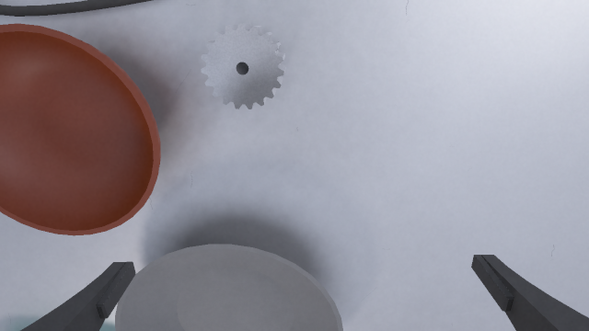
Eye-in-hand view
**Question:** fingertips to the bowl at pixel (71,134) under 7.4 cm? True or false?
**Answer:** False.

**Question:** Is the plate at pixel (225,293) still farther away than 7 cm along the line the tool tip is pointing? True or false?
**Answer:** True.

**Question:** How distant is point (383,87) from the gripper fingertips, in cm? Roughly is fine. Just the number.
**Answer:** 12

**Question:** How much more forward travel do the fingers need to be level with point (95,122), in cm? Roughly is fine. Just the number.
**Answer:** 10

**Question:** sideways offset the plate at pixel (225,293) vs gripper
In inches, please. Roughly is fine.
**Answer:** left 2

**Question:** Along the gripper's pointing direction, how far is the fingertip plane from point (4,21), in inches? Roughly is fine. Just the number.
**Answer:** 4

